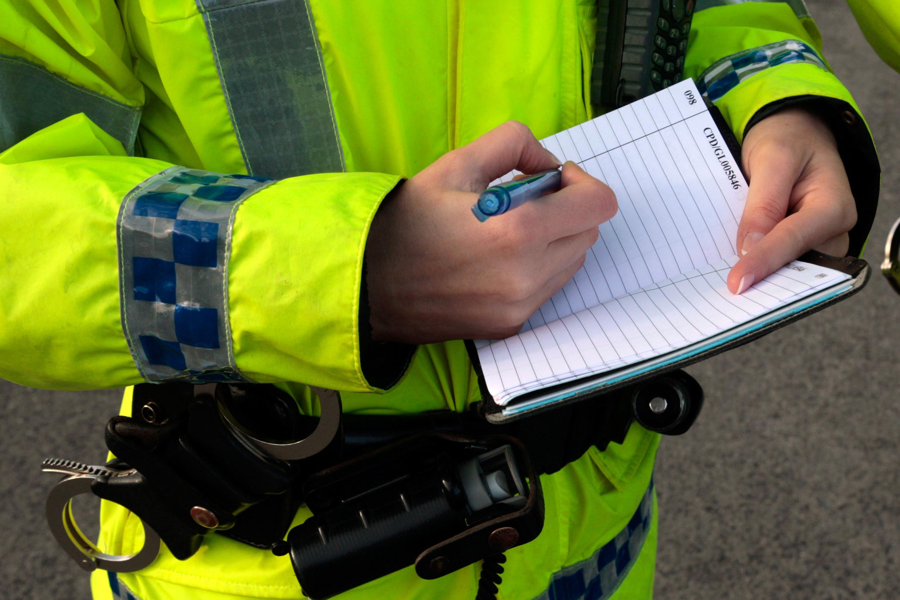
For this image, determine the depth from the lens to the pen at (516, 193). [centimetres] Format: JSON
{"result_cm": 40.6}

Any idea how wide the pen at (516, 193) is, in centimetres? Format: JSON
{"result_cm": 1.1}

